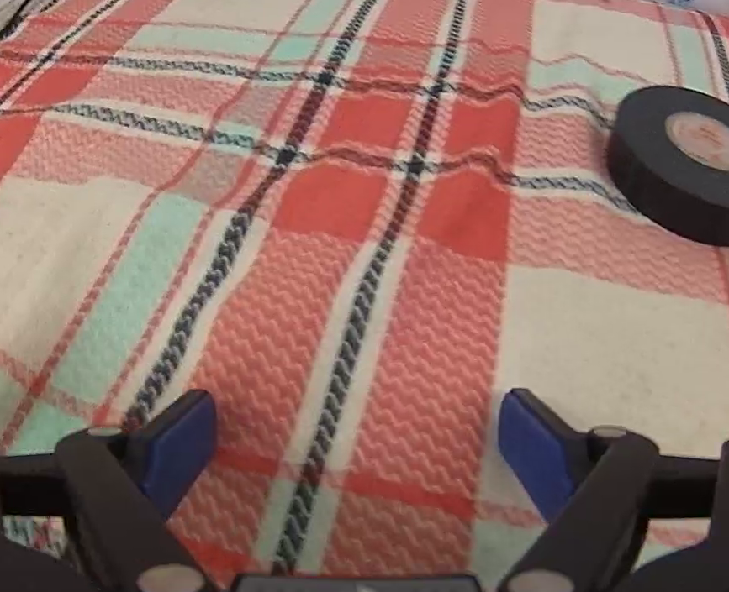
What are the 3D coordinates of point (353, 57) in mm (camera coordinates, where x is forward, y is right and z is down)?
(260, -5, -104)

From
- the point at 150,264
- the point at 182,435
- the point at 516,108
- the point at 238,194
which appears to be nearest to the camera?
the point at 182,435

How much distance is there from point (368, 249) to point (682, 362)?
9.9cm

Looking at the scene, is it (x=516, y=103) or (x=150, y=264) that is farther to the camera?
(x=516, y=103)

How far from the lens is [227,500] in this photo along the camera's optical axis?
140 mm

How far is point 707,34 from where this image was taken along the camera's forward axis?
0.954ft

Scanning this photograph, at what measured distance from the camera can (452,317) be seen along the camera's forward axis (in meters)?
0.174

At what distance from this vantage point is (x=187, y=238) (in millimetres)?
190

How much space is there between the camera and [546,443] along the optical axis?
0.369ft

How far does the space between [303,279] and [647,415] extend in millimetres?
104

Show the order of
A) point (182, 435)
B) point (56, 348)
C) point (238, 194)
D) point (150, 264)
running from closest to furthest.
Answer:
point (182, 435)
point (56, 348)
point (150, 264)
point (238, 194)

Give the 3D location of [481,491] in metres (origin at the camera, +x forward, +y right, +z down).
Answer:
(0.142, 0.027, 0.046)

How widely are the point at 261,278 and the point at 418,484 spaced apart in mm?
76

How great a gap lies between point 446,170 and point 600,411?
9.9 cm

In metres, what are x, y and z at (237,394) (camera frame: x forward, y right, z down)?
(0.158, -0.032, 0.025)

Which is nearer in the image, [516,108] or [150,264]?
[150,264]

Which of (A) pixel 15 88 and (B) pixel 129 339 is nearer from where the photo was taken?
(B) pixel 129 339

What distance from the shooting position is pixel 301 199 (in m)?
0.204

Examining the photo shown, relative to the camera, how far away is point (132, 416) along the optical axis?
15.3cm

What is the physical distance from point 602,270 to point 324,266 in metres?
0.085

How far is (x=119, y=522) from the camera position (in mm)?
70

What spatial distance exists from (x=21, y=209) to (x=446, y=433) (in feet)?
0.535

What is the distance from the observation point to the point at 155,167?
21.2cm
